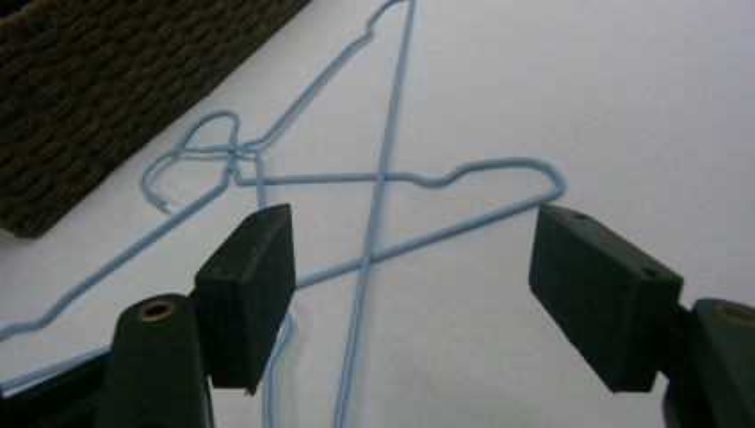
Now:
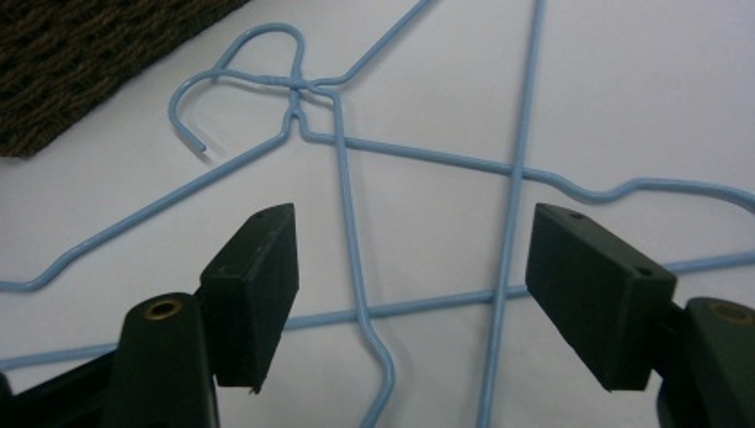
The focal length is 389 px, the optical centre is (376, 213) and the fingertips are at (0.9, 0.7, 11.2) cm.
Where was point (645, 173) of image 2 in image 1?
[471, 159]
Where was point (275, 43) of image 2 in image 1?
[218, 124]
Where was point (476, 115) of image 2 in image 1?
[356, 145]
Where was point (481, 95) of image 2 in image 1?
[360, 131]
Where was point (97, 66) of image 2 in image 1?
[87, 162]
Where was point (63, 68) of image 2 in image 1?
[63, 166]
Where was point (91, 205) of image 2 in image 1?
[84, 260]
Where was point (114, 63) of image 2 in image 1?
[101, 158]
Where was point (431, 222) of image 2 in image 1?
[323, 222]
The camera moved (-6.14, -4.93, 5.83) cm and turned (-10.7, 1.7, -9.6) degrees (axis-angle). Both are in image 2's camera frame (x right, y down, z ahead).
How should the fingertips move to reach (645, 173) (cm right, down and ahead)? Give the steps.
Same point in image 1: (471, 159)
Lens distortion: small
Corrected for the turn = (471, 159) rotated by (10.7, -1.7, 9.6) degrees = (477, 100)
Parallax in x = 477 - 645 = -168 px
Pixels from centre = 477 - 376 = 101 px
Depth = (focal length × move right - pixels from centre × move ahead) / parallax = (389 × (-6.14) - 101 × 5.83) / (-168) = (-2388.46 - 588.83) / (-168) = -2977.29 / (-168) = 17.7 cm
Right of the camera ≈ 12.4 cm
Down from the camera ≈ -1.8 cm
From the fingertips = (right, down, depth) - fingertips = (12.4, -1.8, 17.7) - (0.9, 0.7, 11.2) = (11.5, -2.5, 6.5) cm
Would closing now pinch that exact spot? no
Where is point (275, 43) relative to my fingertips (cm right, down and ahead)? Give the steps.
Same point in image 1: (218, 124)
Lens distortion: small
Corrected for the turn = (218, 124) rotated by (10.7, -1.7, 9.6) degrees = (218, 13)
Parallax in x = 218 - 275 = -57 px
Pixels from centre = 218 - 376 = -158 px
Depth = (focal length × move right - pixels from centre × move ahead) / parallax = (389 × (-6.14) - (-158) × 5.83) / (-57) = (-2388.46 - (-921.14)) / (-57) = -1467.32 / (-57) = 25.7 cm
Right of the camera = (x - centre x) × depth / focal length = (275 - 376) × 25.7 / 389 = -6.7 cm
Down from the camera = (y - centre y) × depth / focal length = (43 - 213) × 25.7 / 389 = -11.2 cm
From the fingertips = (right, down, depth) - fingertips = (-6.7, -11.2, 25.7) - (0.9, 0.7, 11.2) = (-7.6, -11.9, 14.5) cm
Would closing now pinch that exact spot? no
